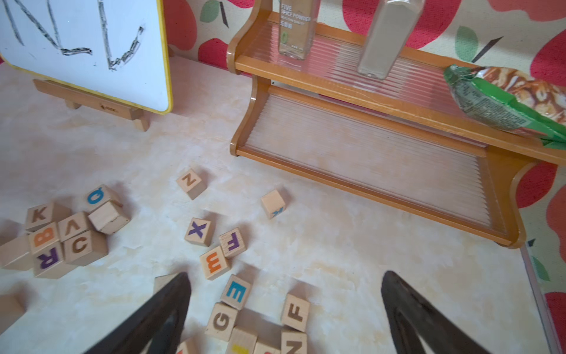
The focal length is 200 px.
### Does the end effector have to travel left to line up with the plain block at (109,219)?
yes

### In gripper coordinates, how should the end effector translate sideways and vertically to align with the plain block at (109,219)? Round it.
You'd move 0.25m to the left and 0.09m down.

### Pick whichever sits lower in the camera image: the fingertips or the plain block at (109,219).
The fingertips are lower in the camera image.

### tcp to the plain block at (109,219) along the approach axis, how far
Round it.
I'd say 0.16m.

